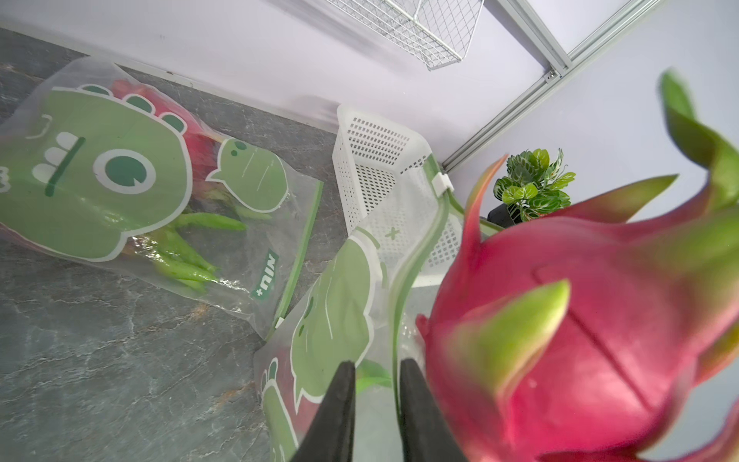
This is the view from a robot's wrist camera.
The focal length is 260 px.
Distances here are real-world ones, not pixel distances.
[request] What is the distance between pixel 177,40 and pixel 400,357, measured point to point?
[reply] That's roughly 574 millimeters.
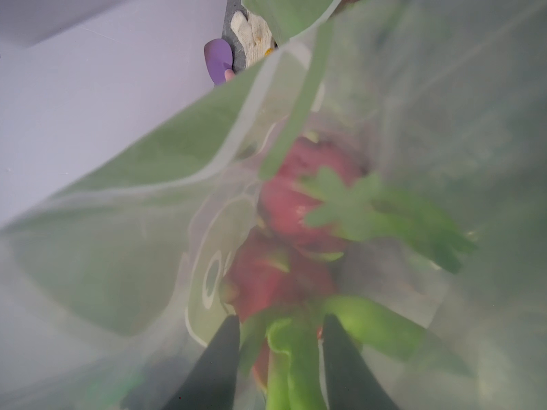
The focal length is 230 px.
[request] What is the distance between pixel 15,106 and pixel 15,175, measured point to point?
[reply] That's roughly 105 millimeters.
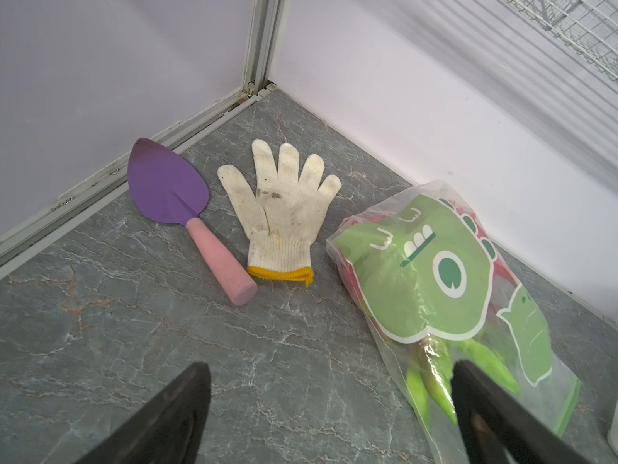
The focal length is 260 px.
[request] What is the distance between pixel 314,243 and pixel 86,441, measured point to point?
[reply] That's roughly 251 millimeters.
